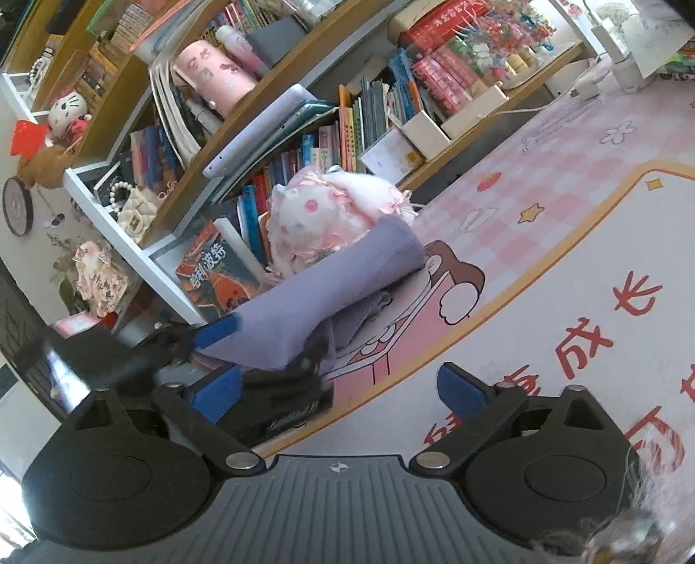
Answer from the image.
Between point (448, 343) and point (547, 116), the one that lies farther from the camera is point (547, 116).
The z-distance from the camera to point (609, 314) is 109 millimeters.
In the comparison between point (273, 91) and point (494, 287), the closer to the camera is point (494, 287).
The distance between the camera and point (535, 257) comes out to 184 millimeters.
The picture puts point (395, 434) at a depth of 170 millimeters.
